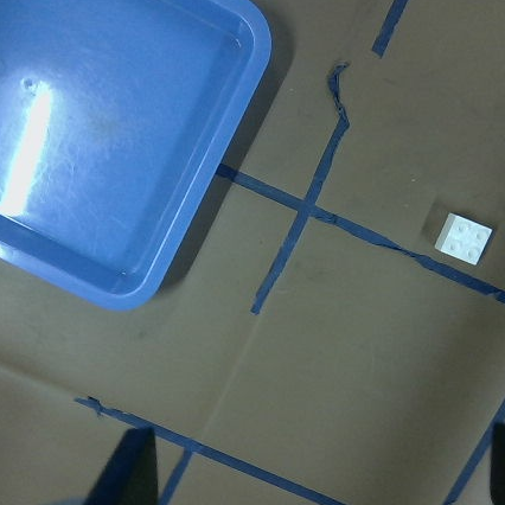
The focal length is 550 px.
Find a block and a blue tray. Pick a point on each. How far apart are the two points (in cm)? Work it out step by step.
Block: pixel (462, 238), depth ≈ 44.2 cm
Blue tray: pixel (76, 91), depth ≈ 44.6 cm
Offset across the image ≈ 33.5 cm
Depth offset = 44.6 − 44.2 = 0.4 cm
Distance = √(offset across the image² + depth offset²) = √(33.5² + 0.4²) = 33.5 cm
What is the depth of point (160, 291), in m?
0.474
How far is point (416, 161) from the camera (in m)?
0.452
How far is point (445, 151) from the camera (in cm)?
45.1
